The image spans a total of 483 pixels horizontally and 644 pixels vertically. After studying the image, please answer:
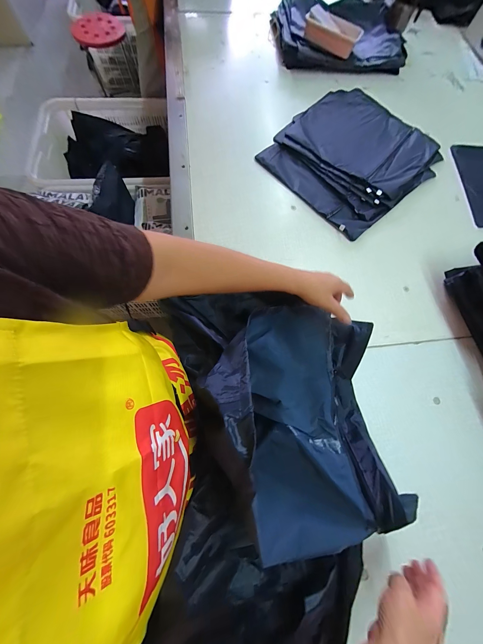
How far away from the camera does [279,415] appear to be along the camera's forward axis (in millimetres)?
364

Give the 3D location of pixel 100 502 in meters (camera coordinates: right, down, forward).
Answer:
(-0.097, 0.124, 0.166)

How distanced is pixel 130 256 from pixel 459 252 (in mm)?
719

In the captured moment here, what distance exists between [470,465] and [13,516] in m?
0.648

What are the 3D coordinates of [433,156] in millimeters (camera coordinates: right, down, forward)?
(521, -451, 655)

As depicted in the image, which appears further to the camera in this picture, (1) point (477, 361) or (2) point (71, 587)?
(1) point (477, 361)

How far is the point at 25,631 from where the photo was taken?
130 mm

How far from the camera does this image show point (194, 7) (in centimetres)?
77.6

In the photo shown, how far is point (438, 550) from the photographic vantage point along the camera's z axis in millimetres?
406

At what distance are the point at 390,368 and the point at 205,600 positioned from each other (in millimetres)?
484

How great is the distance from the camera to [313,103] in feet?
2.334

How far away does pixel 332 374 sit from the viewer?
444mm

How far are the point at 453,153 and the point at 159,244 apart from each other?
0.885 meters

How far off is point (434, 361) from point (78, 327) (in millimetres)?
621

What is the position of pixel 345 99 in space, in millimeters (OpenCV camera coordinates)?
(310, -665, 719)

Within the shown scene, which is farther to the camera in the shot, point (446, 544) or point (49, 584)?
point (446, 544)

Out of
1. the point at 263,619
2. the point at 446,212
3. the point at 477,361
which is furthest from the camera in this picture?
the point at 446,212

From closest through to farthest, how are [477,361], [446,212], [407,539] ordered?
[407,539]
[477,361]
[446,212]

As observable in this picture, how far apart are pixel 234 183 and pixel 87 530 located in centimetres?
68.5

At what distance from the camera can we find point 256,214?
0.597m

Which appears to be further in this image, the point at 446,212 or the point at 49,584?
the point at 446,212

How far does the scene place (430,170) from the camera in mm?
645

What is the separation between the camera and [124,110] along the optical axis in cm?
125.4
